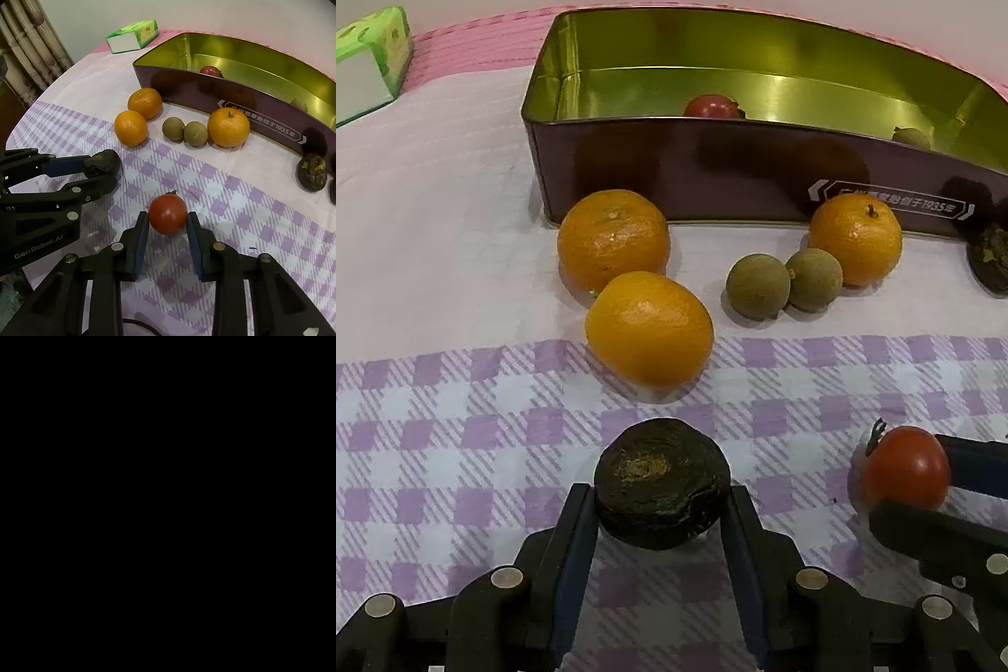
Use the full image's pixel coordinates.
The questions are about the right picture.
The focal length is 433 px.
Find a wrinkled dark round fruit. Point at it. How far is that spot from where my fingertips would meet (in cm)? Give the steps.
Where the fingertips would meet: at (656, 498), depth ≈ 13.1 cm
Wrinkled dark round fruit: at (662, 492), depth ≈ 10.8 cm
Forward = object depth - fingertip depth = 10.8 - 13.1 = -2.3 cm
Right of the fingertips ≈ 0.2 cm
Down from the fingertips ≈ -0.8 cm
Straight-line distance = √(forward² + right² + down²) = √((-2.3)² + 0.2² + (-0.8)²) = 2.4 cm
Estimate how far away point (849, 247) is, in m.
0.152
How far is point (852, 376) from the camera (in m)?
0.154
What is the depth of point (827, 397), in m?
0.150
